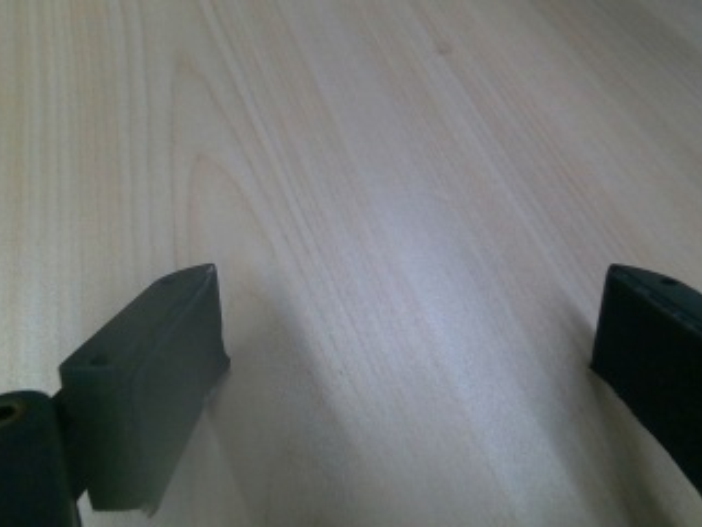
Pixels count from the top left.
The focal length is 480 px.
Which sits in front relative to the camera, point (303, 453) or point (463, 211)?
Point (303, 453)

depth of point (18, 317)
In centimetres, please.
Approximately 11.0 cm

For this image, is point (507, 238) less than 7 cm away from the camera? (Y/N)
N

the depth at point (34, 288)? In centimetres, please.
Approximately 11.4 cm

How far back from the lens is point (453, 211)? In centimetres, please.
Approximately 12.0 cm

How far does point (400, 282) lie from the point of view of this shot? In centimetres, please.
Approximately 11.1 cm

